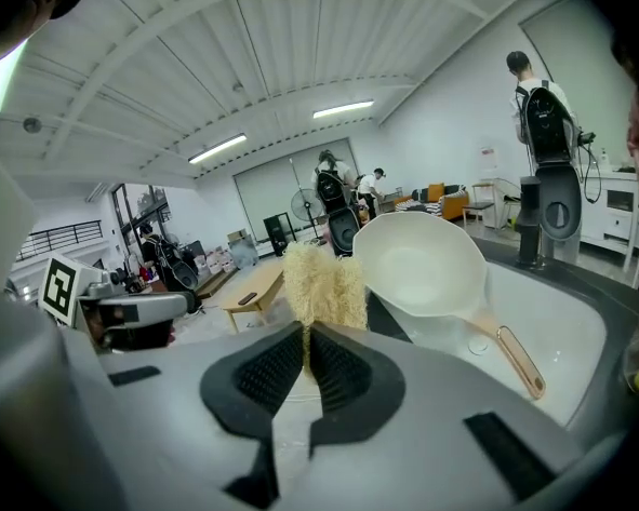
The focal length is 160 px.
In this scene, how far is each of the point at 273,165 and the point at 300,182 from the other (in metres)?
0.92

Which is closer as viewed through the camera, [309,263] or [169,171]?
[309,263]

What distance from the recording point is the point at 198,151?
99.03 inches

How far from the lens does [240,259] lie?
13.734 feet

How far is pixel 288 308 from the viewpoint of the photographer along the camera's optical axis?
6.358 feet

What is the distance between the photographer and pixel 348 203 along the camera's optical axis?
63.98 inches

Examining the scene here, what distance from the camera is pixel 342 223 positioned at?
69.36 inches

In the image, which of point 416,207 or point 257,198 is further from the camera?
point 257,198

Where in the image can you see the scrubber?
(323, 287)

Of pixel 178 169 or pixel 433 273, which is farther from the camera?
pixel 178 169

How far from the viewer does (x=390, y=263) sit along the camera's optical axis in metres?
0.44

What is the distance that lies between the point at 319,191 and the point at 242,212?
11.657 ft

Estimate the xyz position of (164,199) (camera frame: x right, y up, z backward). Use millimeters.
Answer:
(-5248, 1831, -4005)

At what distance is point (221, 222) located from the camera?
4.37 m

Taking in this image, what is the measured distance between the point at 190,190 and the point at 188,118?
315.3 centimetres

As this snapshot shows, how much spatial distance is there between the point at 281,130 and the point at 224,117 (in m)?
1.56

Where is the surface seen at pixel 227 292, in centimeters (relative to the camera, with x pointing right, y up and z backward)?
(-176.6, -73.7, -286.8)

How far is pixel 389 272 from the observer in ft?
1.39
